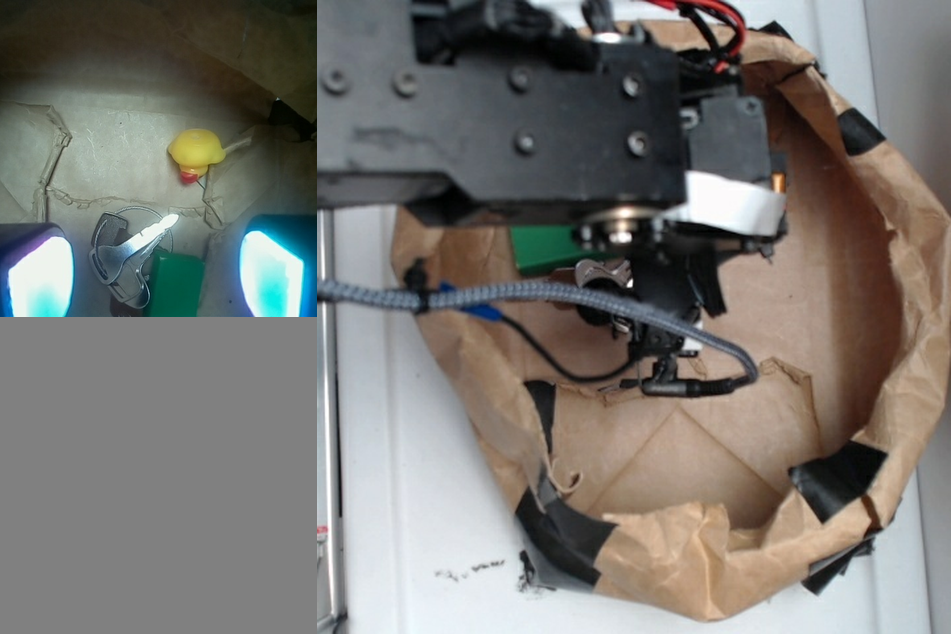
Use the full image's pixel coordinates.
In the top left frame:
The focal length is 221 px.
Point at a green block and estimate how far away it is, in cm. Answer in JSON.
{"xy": [175, 283], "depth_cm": 12.9}
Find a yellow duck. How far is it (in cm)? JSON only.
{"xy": [196, 147], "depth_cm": 13.1}
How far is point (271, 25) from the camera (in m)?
0.078
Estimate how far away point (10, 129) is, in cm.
14.2
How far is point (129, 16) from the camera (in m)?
0.111
